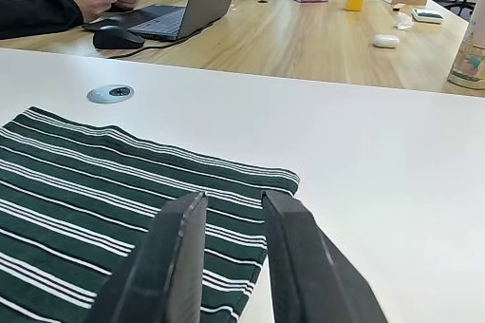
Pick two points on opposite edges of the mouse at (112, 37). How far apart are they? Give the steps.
Real span: about 9.0 cm
Edges: (93, 37), (141, 37)
Apparent span = 141 - 93 = 48 px
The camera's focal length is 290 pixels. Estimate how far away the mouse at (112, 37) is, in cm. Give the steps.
Depth = focal length * real span / apparent span = 290 * 9.0 / 48 = 54.4 cm
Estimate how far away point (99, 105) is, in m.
0.358
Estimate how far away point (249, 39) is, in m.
0.632
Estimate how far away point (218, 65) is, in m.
0.510
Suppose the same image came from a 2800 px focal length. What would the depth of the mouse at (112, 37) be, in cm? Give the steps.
Depth = focal length * real span / apparent span = 2800 * 9.0 / 48 = 525.0 cm
